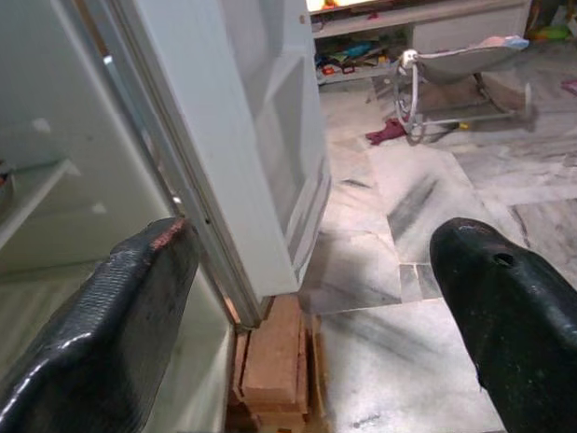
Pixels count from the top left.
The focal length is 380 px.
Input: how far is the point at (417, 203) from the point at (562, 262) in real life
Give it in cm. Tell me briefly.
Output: Straight-line distance, the point at (562, 262) to the point at (417, 203): 43.1 cm.
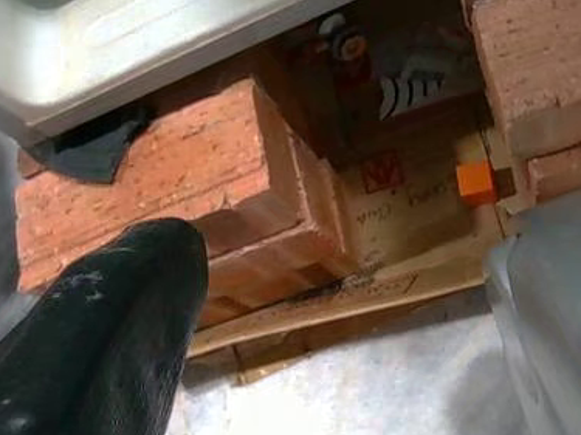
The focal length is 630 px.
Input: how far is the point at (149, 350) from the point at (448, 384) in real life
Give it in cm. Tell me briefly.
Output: Straight-line distance, the point at (448, 384) to the point at (149, 350): 44.4 cm.
